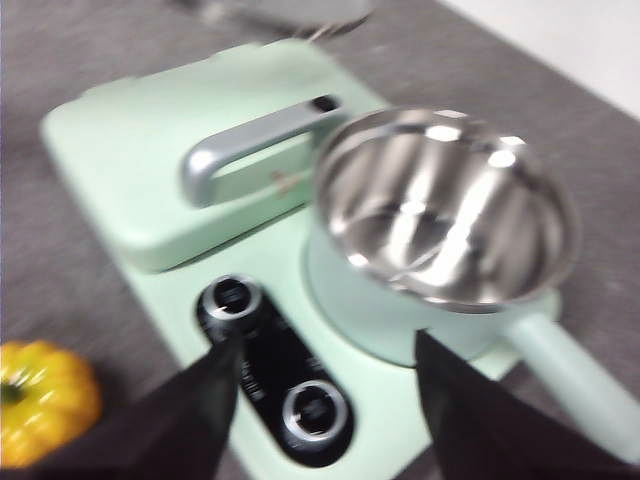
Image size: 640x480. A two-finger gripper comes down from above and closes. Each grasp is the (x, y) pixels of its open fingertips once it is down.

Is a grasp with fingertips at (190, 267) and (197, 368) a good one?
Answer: No

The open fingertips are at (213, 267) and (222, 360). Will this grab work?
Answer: Yes

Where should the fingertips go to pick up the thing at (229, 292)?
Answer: [[229, 263], [240, 361]]

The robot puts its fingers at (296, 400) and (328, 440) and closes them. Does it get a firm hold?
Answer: No

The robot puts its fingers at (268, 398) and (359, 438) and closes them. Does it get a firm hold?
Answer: Yes

